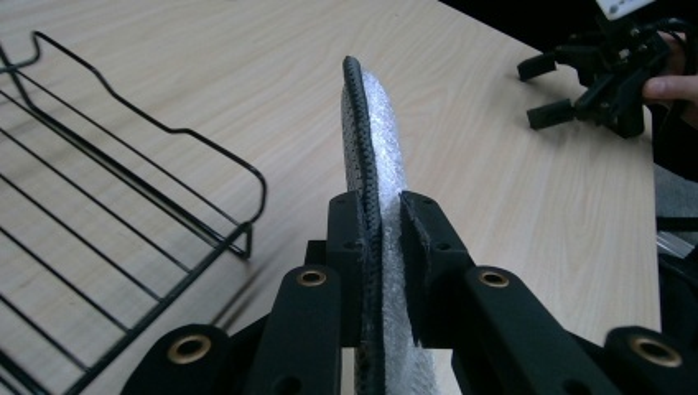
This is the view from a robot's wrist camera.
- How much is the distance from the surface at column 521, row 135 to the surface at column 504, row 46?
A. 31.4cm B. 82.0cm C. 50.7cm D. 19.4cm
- D. 19.4cm
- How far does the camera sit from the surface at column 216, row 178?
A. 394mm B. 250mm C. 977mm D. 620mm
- B. 250mm
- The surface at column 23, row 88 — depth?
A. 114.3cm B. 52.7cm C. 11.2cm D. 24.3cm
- D. 24.3cm
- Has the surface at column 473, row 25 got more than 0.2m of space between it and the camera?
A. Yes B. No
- A. Yes
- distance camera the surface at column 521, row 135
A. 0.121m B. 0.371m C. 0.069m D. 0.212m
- B. 0.371m
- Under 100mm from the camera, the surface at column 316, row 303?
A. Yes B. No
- A. Yes
